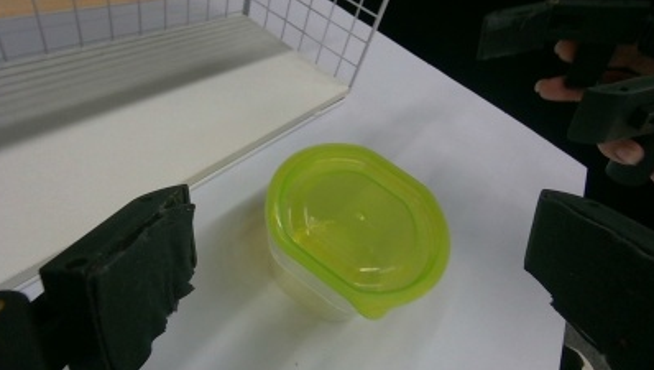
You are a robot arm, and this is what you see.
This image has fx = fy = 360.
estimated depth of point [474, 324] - 9.7 inches.
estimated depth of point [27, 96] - 9.2 inches.
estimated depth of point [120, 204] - 8.1 inches.
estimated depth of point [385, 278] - 7.0 inches.
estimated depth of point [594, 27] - 7.6 inches.
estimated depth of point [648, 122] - 5.3 inches.
